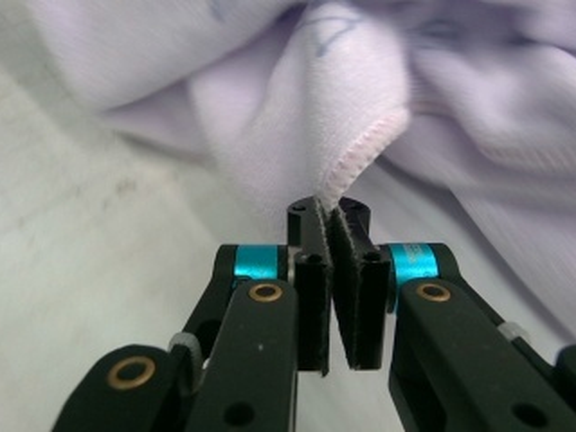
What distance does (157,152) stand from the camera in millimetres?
166

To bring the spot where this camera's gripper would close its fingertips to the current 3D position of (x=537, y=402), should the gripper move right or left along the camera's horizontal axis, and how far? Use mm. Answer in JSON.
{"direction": "right", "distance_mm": 23}

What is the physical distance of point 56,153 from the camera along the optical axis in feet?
0.537

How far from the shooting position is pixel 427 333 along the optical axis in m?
0.061

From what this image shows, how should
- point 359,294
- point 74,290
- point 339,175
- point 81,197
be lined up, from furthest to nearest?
point 81,197
point 74,290
point 339,175
point 359,294

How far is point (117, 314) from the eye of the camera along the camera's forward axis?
127 mm

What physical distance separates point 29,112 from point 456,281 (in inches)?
7.54

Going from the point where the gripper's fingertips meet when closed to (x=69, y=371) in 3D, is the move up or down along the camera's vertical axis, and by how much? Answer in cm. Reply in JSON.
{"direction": "down", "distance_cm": 4.0}

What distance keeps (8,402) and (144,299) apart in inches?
1.81

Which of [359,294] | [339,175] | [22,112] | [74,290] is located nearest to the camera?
[359,294]

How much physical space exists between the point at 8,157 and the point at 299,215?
138 millimetres

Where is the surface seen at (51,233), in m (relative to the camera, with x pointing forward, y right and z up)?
(0.142, -0.087, -0.006)

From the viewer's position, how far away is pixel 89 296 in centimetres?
12.9

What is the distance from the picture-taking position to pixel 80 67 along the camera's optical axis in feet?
0.552

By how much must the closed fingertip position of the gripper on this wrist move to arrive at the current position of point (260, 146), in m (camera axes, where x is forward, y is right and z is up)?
(0.027, -0.018, 0.031)

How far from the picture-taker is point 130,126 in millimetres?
170

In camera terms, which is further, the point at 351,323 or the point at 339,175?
the point at 339,175

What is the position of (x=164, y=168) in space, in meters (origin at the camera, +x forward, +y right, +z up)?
(0.162, -0.051, 0.020)

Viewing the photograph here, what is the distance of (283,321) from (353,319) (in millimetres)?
25

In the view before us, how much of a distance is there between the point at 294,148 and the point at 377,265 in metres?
0.064

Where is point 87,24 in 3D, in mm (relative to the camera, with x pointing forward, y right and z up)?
(165, -86, 82)

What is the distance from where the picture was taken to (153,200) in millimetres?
151

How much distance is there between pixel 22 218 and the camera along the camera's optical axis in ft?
0.476

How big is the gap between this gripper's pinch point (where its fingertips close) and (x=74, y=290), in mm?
83

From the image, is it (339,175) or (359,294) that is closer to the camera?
(359,294)

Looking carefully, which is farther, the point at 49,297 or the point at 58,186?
the point at 58,186

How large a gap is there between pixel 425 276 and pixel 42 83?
0.199 m
